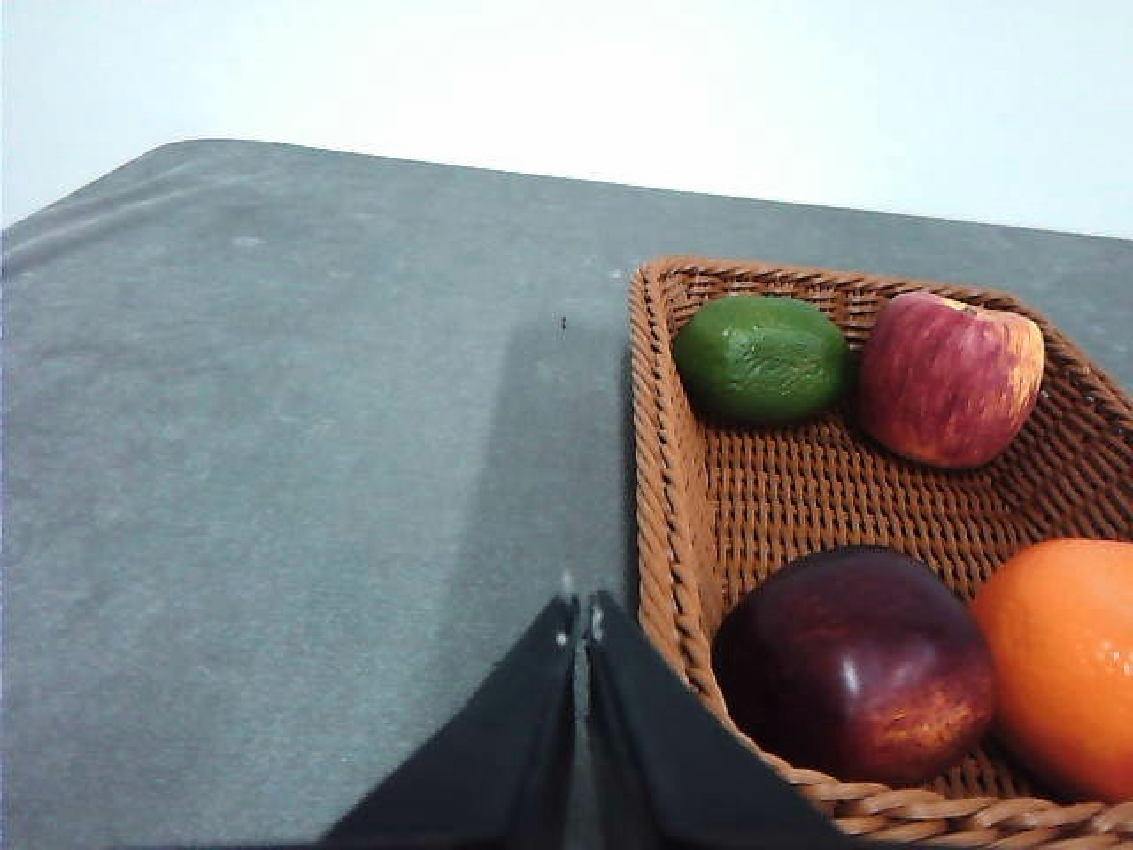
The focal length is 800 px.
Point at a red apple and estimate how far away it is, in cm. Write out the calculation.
Position in the image: (949, 379)
Opposite edges: (929, 462), (967, 305)
Size in pixels = √((967 − 929)² + (462 − 305)²) = 162 px
Actual size ≈ 6.6 cm
Distance = focal length × actual size ÷ size in pixels = 800 × 6.6 ÷ 162 = 32.6 cm
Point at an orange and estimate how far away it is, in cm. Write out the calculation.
Position in the image: (1052, 611)
Opposite edges: (1052, 540), (1052, 785)
Size in pixels = 785 − 540 = 245 px
Actual size ≈ 6.8 cm
Distance = focal length × actual size ÷ size in pixels = 800 × 6.8 ÷ 245 = 22.2 cm
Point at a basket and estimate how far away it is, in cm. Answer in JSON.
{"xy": [737, 500], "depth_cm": 32.4}
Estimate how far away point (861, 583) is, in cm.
20.4
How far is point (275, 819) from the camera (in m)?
0.208
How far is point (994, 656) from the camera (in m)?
0.208
